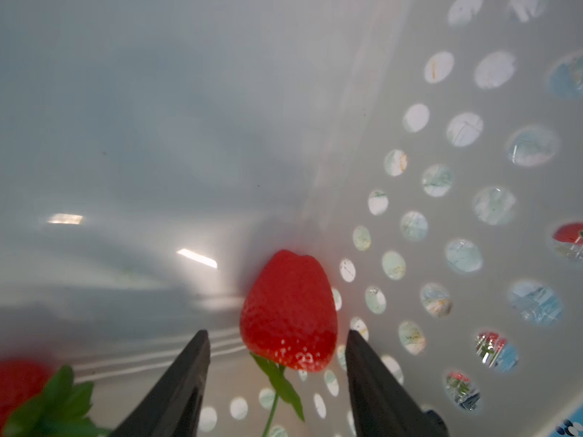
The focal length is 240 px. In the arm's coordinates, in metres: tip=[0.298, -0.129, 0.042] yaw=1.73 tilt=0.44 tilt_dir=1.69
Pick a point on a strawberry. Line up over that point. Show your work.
Strawberry: at (289, 310)
Where the gripper would land: (272, 344)
Gap right in the picture ≈ 0.008 m
Gap up in the picture ≈ 0.011 m
Picture right, in the arm's axes = (cos(yaw), sin(yaw)) = (cos(1.73), sin(1.73)) = (-0.159, 0.987)
Picture up, in the arm's axes = (-sin(yaw), cos(yaw)) = (-0.987, -0.159)
Move = gap right * picture right + gap up * picture up = 0.008 * (-0.159, 0.987) + 0.011 * (-0.987, -0.159) = (-0.012, 0.006) m
Target = tip + move = (0.298, -0.129) + (-0.012, 0.006) = (0.286, -0.123) m
Distance to move = sqrt((-0.012)^2 + 0.006^2) = 0.013 m
Lined up already (within 0.02 m)? 0.013 < 0.02, so yes
